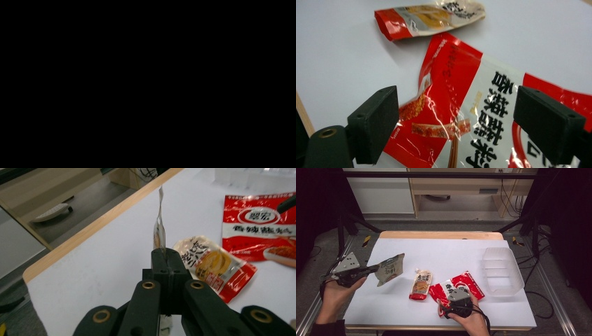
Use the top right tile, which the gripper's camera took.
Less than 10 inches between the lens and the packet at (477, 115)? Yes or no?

Yes

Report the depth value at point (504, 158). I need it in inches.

Roughly 5.1 inches from the viewpoint.

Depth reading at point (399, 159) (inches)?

I'd estimate 4.3 inches.

